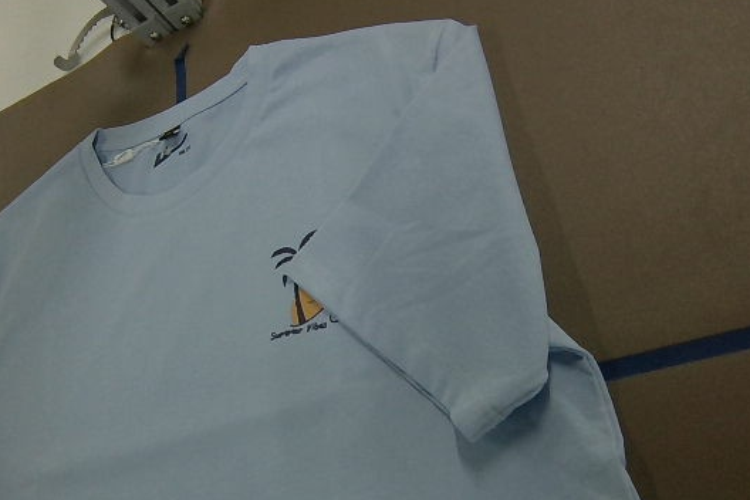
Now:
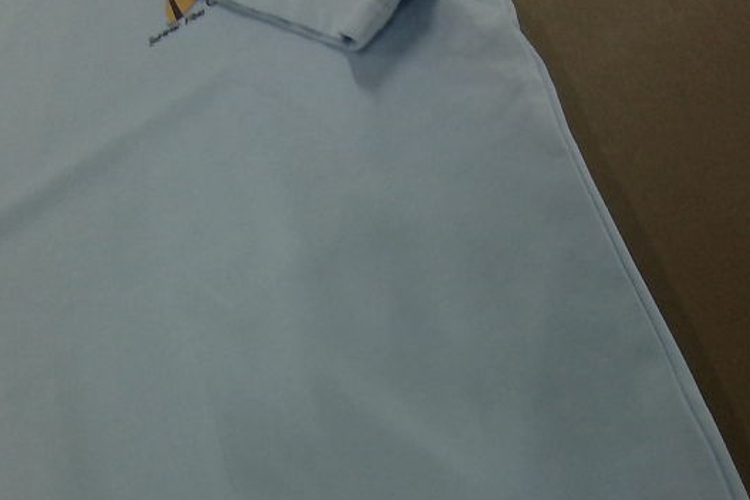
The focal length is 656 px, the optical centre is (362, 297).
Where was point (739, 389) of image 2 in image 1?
out of view
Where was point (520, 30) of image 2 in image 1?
[626, 469]
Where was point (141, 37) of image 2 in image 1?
[264, 328]
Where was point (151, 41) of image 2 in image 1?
[272, 336]
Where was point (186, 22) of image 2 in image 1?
[308, 329]
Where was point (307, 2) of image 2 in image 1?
[424, 358]
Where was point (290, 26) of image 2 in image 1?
[405, 374]
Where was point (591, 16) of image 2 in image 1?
[699, 480]
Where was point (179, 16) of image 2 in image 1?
[302, 321]
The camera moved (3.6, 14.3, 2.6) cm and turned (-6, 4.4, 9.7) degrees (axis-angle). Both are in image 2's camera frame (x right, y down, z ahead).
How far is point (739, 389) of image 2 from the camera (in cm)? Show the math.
Match in image 1: out of view, so can't triangulate
Estimated depth ≈ 22.9 cm
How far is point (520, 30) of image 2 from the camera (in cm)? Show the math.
Match in image 1: (626, 469)
Lens distortion: small
Corrected for the turn = (626, 469) rotated by (6, -4.4, -9.7) degrees = (583, 354)
Disparity in y = 354 − 30 = 324 px
Pixels from centre = 354 − 297 = 57 px
Depth = (focal length × move down − pixels from centre × move ahead) / disparity = (656 × 14.3 − 57 × 2.6) / 324 = (9380.8 − 148.2) / 324 = 9232.6 / 324 = 28.5 cm
